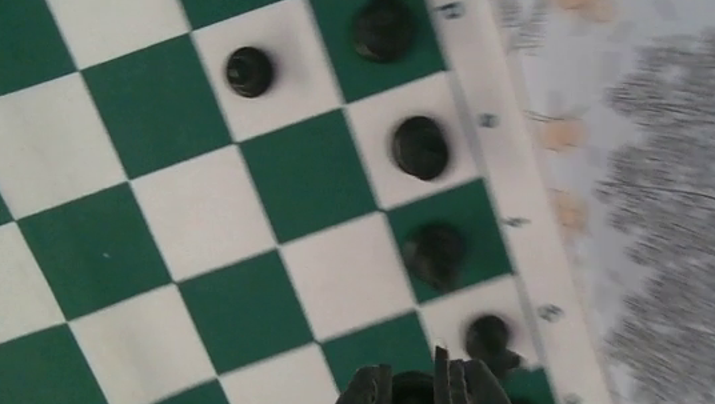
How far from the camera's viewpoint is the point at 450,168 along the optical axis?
19.1 cm

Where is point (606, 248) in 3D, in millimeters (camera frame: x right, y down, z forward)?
(89, 17, 198)

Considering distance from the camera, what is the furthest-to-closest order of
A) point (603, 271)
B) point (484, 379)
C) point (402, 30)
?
1. point (603, 271)
2. point (402, 30)
3. point (484, 379)

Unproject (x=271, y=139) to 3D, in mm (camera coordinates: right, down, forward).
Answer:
(-28, -20, 190)

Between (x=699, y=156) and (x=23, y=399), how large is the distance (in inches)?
9.86

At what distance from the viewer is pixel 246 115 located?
0.19m

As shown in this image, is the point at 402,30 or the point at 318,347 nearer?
the point at 402,30

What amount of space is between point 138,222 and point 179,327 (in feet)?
0.13

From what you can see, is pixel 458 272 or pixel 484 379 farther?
pixel 458 272

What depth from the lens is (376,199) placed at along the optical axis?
0.19m

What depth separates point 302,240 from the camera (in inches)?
7.76

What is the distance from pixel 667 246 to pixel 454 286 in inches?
3.12

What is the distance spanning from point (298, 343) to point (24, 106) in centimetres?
11.6

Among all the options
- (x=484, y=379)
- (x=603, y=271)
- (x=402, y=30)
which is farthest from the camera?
(x=603, y=271)

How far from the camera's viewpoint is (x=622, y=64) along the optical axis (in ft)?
0.61

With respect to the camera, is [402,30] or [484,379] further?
[402,30]

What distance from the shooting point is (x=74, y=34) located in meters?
0.18

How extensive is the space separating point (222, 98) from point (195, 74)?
0.01m

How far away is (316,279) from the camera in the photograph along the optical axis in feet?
0.66

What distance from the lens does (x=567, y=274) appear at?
0.653 ft

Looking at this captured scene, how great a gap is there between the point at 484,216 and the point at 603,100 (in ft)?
0.19

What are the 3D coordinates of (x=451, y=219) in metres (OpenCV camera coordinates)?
(0.033, 0.006, 0.195)

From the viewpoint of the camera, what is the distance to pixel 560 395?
0.684 ft
